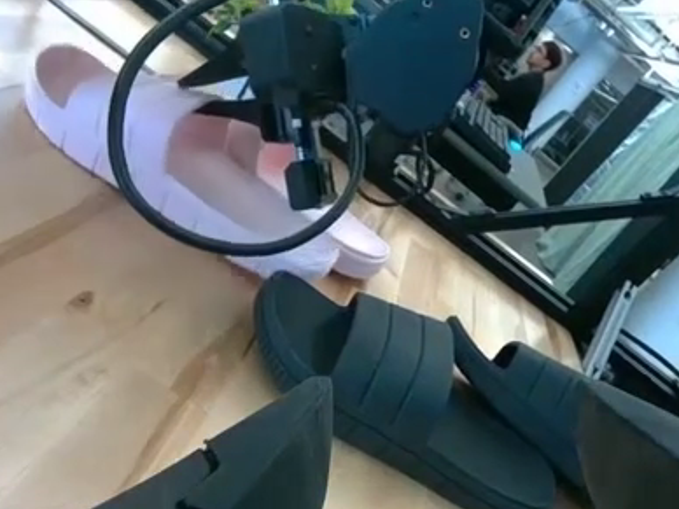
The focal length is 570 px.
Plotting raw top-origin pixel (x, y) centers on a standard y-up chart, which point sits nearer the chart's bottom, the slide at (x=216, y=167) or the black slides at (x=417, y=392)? the slide
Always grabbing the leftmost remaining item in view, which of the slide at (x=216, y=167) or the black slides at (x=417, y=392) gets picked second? the black slides
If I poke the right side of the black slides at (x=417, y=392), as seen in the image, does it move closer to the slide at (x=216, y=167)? yes
